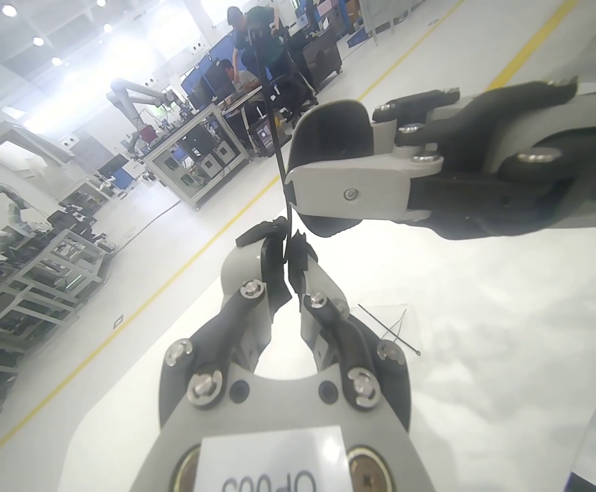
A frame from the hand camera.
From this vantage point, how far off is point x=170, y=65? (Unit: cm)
436.8
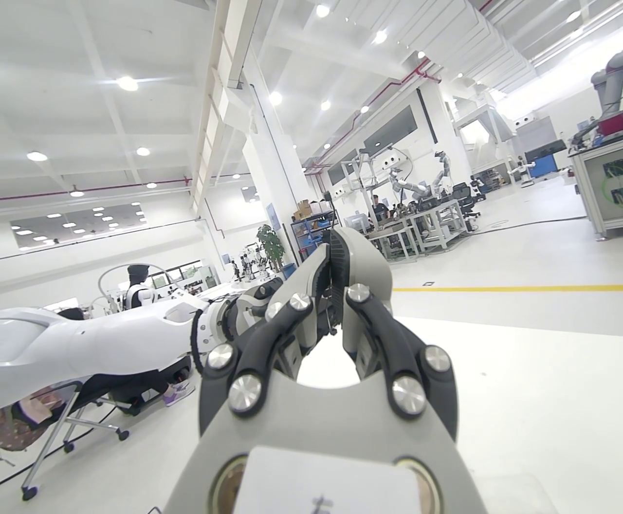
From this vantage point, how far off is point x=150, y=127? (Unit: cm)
538.4
